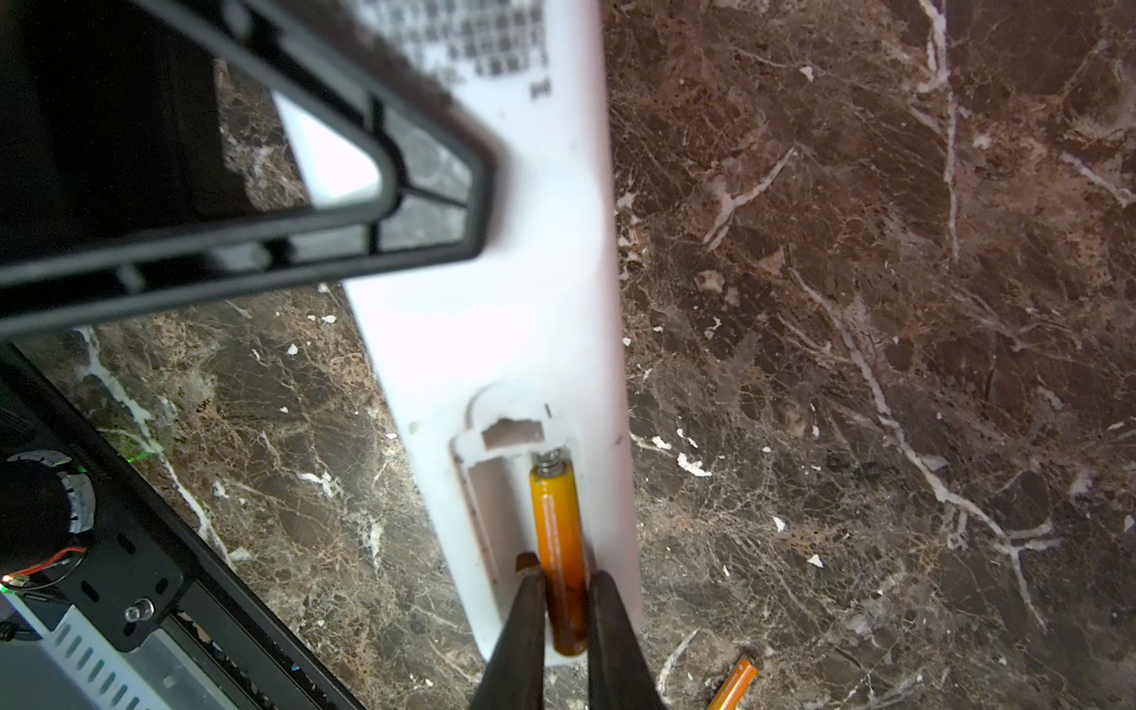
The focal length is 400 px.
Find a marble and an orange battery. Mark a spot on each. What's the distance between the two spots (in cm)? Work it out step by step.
Marble: pixel (877, 164), depth ≈ 22.4 cm
Orange battery: pixel (550, 479), depth ≈ 8.3 cm
Difference across the image ≈ 22.2 cm
Depth difference = 22.4 - 8.3 = 14.1 cm
Distance = √(difference across the image² + depth difference²) = √(22.2² + 14.1²) = 26.3 cm
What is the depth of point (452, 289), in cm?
6.7
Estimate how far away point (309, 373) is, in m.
0.255
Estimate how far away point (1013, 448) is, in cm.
22.0
